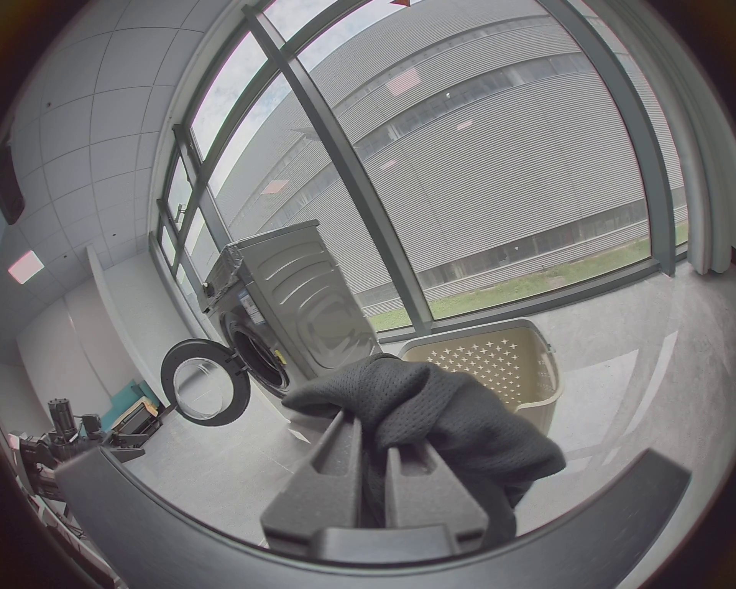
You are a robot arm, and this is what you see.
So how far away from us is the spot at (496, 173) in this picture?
Roughly 0.729 m from the viewpoint.
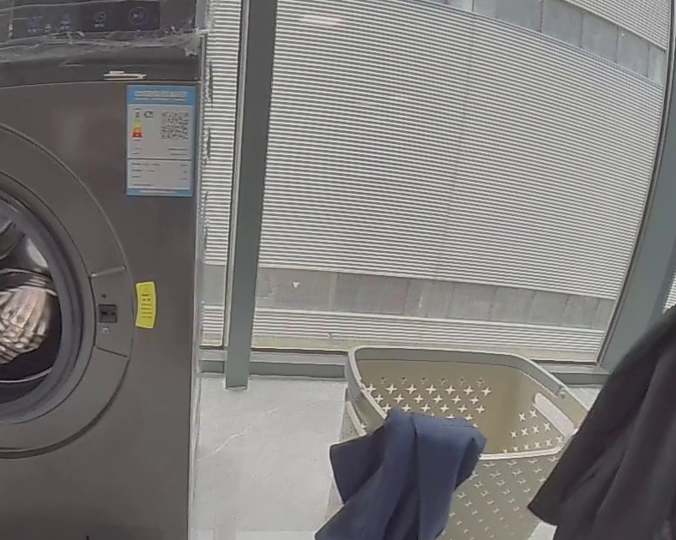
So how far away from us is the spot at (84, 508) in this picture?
Roughly 0.509 m from the viewpoint.
